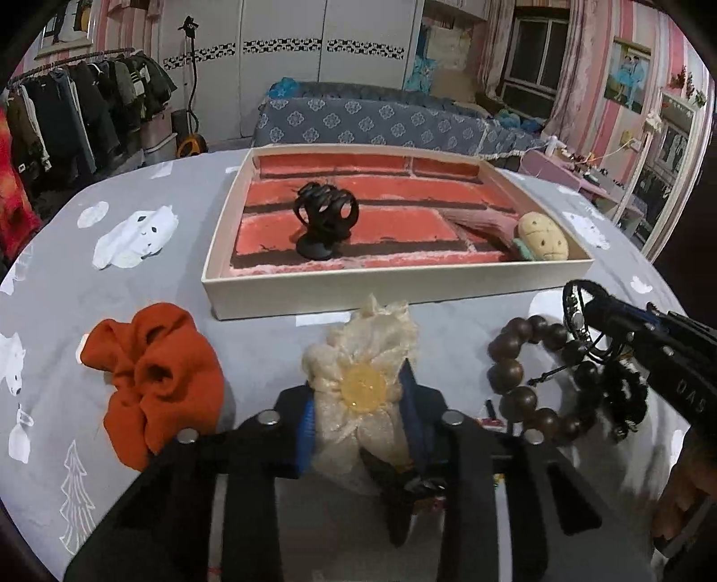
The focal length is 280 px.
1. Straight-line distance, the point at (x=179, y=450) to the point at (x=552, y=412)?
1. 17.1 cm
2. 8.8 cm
1. 17.1 cm
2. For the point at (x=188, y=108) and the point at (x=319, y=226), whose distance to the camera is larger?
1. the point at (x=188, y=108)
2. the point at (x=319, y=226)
1. the point at (x=188, y=108)
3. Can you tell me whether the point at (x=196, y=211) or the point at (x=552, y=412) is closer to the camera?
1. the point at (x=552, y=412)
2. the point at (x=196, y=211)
1. the point at (x=552, y=412)
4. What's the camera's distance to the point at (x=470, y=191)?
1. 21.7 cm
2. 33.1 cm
2. 33.1 cm
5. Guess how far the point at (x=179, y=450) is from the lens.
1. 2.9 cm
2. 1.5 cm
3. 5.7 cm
3. 5.7 cm
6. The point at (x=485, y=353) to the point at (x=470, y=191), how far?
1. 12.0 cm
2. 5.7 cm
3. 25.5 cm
3. 25.5 cm
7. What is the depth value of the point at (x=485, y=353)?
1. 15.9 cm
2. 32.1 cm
1. 15.9 cm
